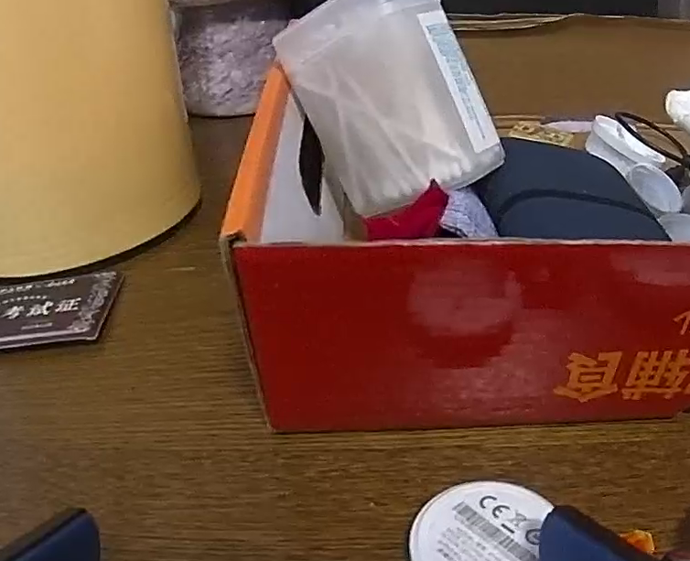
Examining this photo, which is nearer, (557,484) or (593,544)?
(593,544)

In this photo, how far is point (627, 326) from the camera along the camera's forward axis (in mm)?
172

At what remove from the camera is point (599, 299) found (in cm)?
16.7

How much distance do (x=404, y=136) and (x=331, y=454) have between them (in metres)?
0.118

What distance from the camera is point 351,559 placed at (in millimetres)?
164

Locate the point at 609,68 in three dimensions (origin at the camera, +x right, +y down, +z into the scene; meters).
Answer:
(0.148, -0.122, 0.351)

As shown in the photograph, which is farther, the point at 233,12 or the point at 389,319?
the point at 233,12

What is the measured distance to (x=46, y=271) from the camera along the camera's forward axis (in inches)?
11.91

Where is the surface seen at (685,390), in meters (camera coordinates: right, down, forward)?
(0.105, 0.031, 0.189)

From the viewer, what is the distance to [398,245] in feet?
0.524

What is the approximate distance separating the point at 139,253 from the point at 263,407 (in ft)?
0.502

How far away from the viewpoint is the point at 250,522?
0.177m

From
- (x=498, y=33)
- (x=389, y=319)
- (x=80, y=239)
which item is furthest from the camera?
(x=498, y=33)

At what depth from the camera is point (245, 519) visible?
17.8 cm

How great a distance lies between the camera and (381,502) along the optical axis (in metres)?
0.180

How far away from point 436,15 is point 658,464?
0.172 metres

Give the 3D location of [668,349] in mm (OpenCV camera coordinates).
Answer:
(92, 18, 178)

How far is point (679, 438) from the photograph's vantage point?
0.190 metres

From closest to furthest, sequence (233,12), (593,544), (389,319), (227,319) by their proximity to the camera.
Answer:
(593,544)
(389,319)
(227,319)
(233,12)

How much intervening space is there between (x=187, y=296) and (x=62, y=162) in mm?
85

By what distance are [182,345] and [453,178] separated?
11.8cm

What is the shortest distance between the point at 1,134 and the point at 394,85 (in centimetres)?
17.2

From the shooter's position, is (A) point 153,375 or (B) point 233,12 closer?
(A) point 153,375
